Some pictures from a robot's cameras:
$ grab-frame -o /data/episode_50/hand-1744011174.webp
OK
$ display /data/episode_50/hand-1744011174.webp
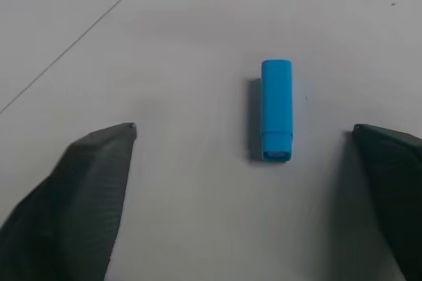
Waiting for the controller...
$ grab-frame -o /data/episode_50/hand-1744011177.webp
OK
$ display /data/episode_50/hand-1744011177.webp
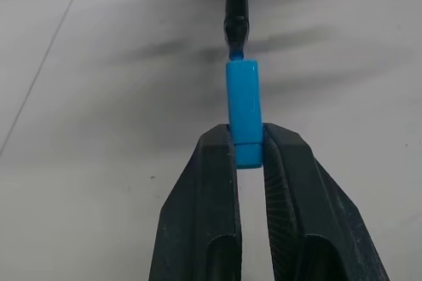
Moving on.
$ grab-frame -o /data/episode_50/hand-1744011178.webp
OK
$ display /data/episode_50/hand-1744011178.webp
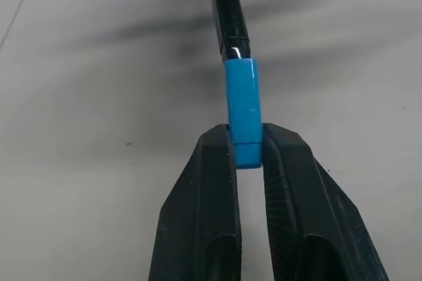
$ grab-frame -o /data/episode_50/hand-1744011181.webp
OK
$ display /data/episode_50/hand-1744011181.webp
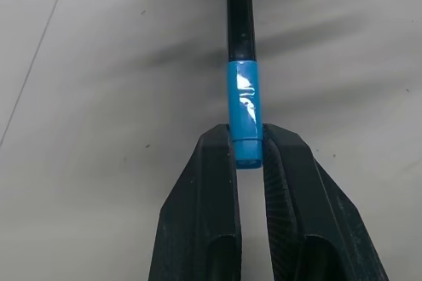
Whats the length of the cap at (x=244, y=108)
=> 1.3 inches
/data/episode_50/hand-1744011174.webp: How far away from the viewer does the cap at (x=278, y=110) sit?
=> 4.1 inches
